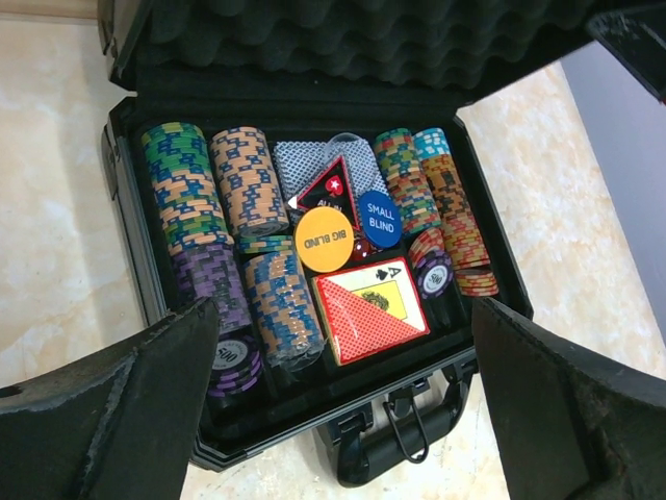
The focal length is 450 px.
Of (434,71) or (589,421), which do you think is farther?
(434,71)

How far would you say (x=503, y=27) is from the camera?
0.314 meters

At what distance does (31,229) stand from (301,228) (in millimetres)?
161

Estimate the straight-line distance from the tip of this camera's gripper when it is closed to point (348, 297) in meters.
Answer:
0.181

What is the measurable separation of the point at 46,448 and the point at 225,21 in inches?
9.89

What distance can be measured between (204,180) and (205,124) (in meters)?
0.044

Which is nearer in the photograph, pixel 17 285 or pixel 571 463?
pixel 571 463

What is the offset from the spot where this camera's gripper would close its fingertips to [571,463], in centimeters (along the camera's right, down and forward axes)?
(4.1, 2.1, -6.6)

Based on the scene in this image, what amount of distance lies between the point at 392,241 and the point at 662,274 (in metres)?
0.589

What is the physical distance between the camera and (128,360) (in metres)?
0.092

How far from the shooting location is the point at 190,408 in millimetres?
121

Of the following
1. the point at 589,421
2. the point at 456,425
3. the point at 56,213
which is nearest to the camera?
the point at 589,421

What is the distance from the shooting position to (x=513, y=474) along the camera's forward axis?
11.1 cm

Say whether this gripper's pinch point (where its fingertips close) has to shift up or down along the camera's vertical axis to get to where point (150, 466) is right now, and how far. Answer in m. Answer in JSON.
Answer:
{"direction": "down", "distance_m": 0.027}

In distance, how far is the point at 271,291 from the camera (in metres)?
0.284

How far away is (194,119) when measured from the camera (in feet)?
0.954

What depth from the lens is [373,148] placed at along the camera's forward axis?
0.395 metres

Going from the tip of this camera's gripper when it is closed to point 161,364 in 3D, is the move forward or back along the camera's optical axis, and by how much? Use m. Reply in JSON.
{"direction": "back", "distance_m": 0.046}

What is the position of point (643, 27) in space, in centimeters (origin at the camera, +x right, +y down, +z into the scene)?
(21.4, -15.3, 30.0)

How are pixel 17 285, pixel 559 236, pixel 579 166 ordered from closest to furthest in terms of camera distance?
1. pixel 17 285
2. pixel 559 236
3. pixel 579 166

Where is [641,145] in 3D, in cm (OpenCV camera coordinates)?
(50.1, -17.0, 71.0)

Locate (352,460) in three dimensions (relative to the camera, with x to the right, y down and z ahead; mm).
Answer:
(13, 138, 294)

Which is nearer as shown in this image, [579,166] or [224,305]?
[224,305]

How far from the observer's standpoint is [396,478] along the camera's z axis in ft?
1.112

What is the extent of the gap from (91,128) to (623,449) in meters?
0.324

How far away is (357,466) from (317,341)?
0.296 ft

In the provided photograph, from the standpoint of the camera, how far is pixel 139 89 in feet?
0.862
